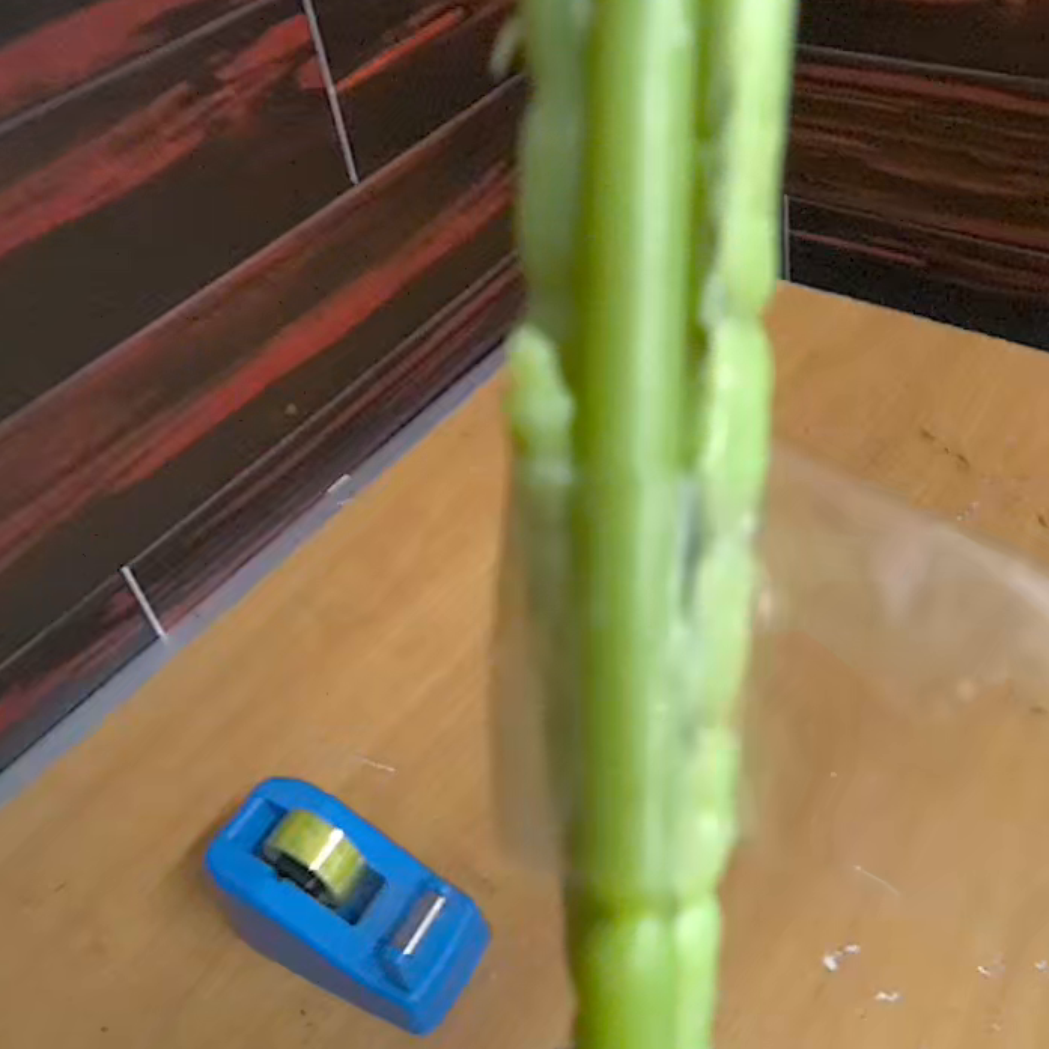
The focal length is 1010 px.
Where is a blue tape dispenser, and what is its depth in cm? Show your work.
Location: (336, 900)
Edge pixels: (228, 821), (458, 994)
Size in the image = sqrt((458 - 228)^2 + (994 - 821)^2) = 288 px
Physical size ≈ 12.1 cm
Depth = focal length * physical size / size in the image = 1010 * 12.1 / 288 = 42.4 cm
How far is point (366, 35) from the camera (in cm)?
57.0
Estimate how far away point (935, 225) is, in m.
0.708
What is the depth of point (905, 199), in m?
0.711
